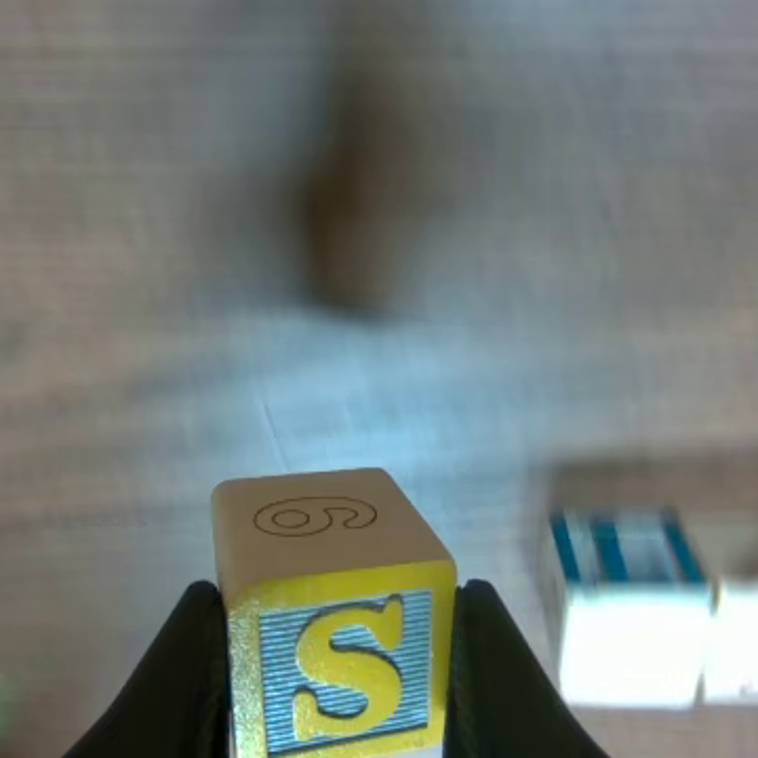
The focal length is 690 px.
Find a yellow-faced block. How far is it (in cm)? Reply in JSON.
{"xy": [337, 571], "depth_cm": 8.4}
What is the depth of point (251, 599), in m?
0.083
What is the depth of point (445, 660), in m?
0.088
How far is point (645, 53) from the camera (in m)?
0.121
